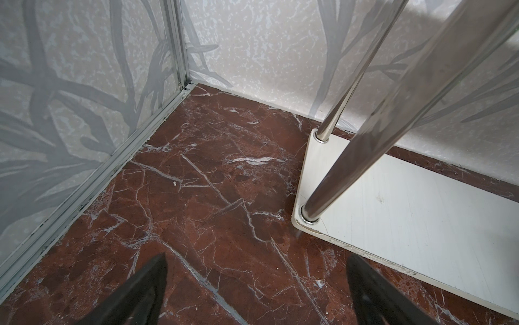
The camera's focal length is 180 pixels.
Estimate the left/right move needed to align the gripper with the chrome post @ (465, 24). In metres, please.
0.099 m right

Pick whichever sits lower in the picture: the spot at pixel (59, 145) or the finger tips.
the finger tips

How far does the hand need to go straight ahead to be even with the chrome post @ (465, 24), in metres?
0.041 m

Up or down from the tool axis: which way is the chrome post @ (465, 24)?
up

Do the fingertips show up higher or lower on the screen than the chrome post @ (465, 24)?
lower

